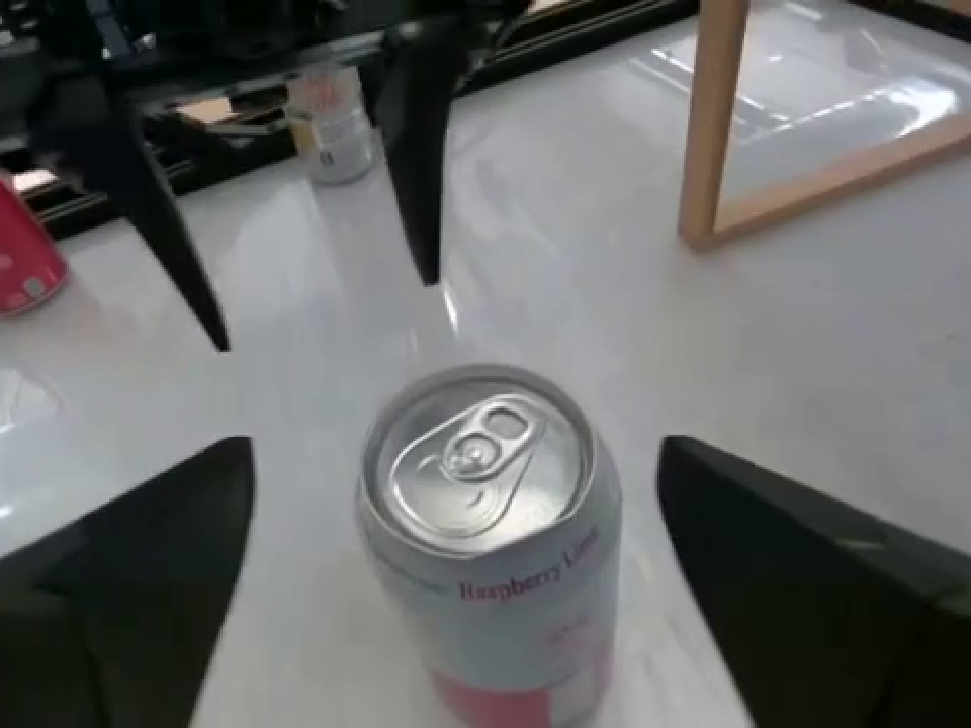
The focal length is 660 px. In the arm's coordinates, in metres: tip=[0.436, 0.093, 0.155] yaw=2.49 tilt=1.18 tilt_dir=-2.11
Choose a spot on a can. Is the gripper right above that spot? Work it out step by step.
Can: pixel (490, 534)
Where the gripper would land: (501, 595)
Error right in the image: about 0.000 m
Error up in the image: about 0.006 m
Image right, in the arm's axes = (cos(yaw), sin(yaw)) = (cos(2.49), sin(2.49)) = (-0.795, 0.606)
Image up, in the arm's axes = (-sin(yaw), cos(yaw)) = (-0.606, -0.795)
Move = error right * image right + error up * image up = 0.000 * (-0.795, 0.606) + 0.006 * (-0.606, -0.795) = (-0.004, -0.005) m
New position = tip + move = (0.436, 0.093) + (-0.004, -0.005) = (0.432, 0.088) m
Distance to move = sqrt((-0.004)^2 + (-0.005)^2) = 0.006 m
Lined up (within 0.02 m)? 0.006 < 0.02, so yes
